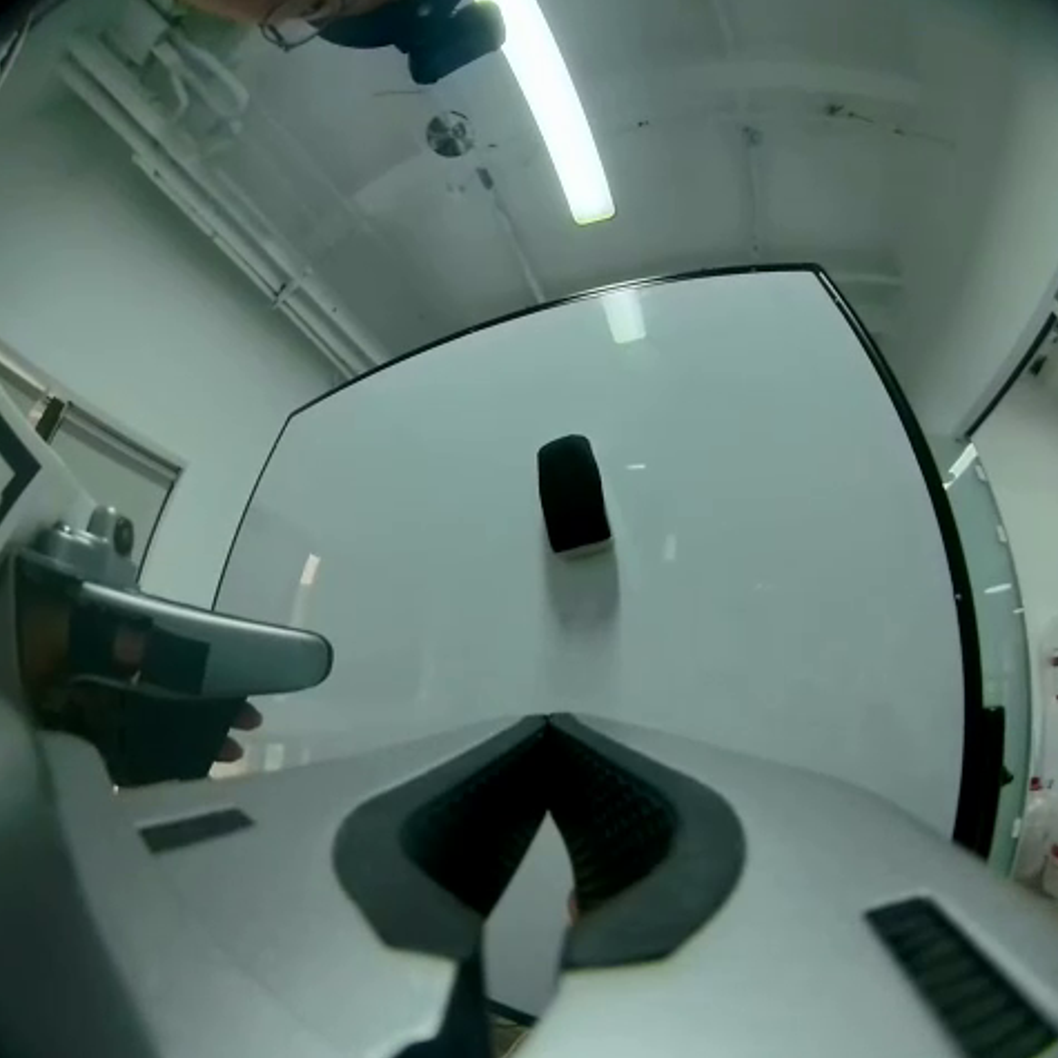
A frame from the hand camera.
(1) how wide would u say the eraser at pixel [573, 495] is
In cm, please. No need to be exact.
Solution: Best guess: 6 centimetres.
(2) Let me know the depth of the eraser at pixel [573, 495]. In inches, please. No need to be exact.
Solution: Around 11 inches.
